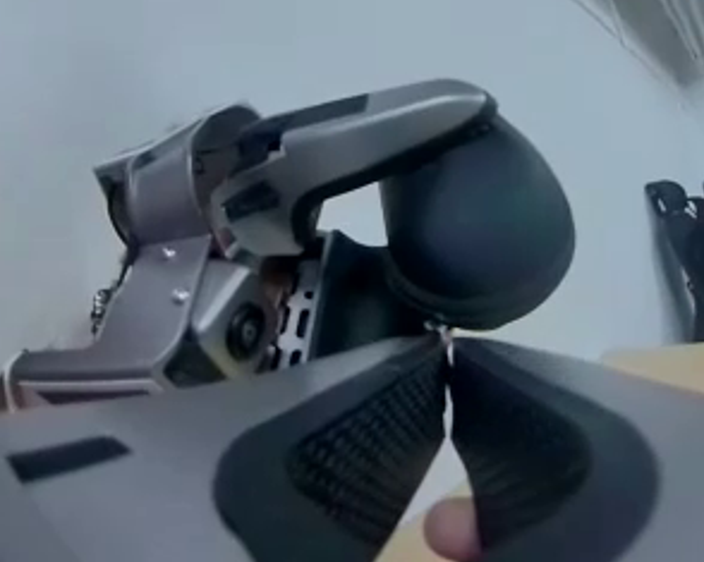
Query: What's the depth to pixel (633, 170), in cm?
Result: I'd say 116.0 centimetres.
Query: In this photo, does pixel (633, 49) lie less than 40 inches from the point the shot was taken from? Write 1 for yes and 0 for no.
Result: 0
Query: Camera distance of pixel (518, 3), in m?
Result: 0.813 metres, roughly.
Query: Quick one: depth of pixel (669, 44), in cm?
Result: It's 243.2 centimetres away.
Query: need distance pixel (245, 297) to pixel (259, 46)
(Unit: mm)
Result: It comes to 462 millimetres.
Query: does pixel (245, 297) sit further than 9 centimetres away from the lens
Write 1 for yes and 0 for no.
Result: 1
